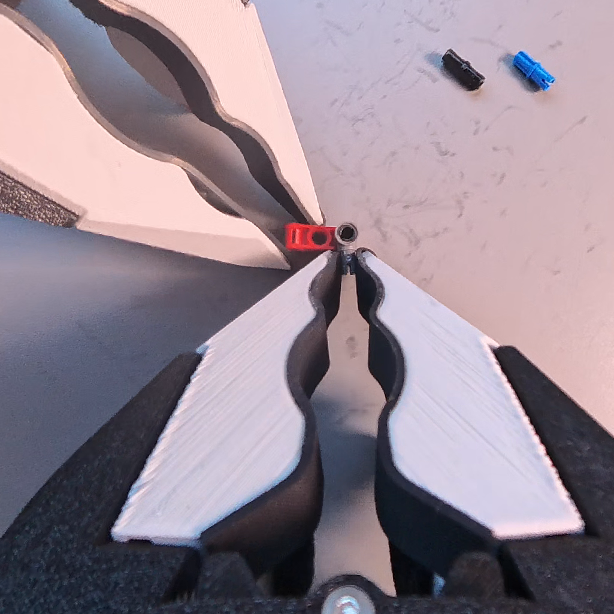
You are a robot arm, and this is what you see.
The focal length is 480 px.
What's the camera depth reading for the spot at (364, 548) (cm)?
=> 14.9 cm
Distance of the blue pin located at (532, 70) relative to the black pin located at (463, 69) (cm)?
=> 2.3 cm
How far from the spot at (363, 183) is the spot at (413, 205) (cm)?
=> 1.8 cm
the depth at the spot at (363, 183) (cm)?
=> 16.1 cm
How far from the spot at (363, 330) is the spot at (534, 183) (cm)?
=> 7.6 cm
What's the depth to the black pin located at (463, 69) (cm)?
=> 15.7 cm
